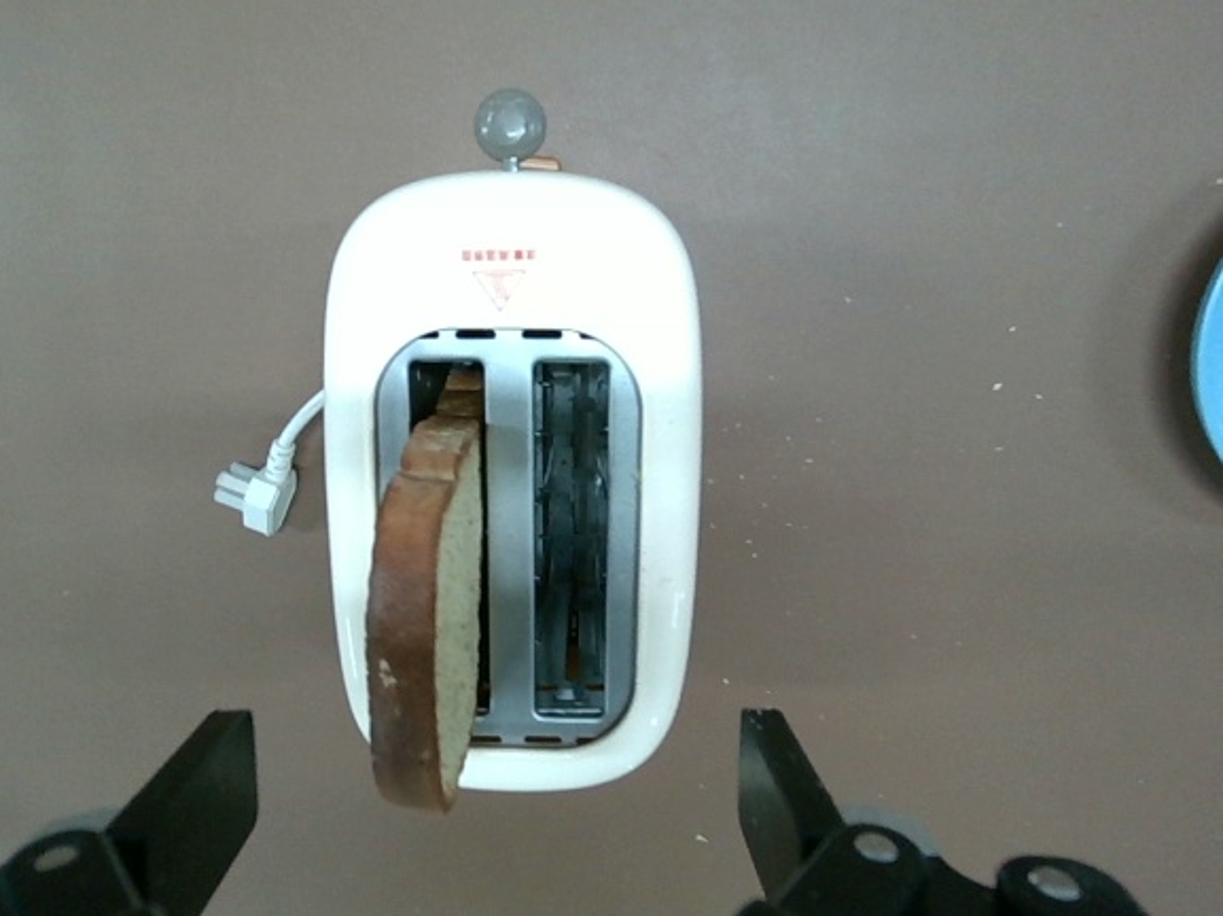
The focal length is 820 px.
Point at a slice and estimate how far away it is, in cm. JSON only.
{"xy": [429, 524], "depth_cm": 21.6}
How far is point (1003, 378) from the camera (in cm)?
42.2
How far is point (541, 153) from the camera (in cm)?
41.0
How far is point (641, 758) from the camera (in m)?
0.295
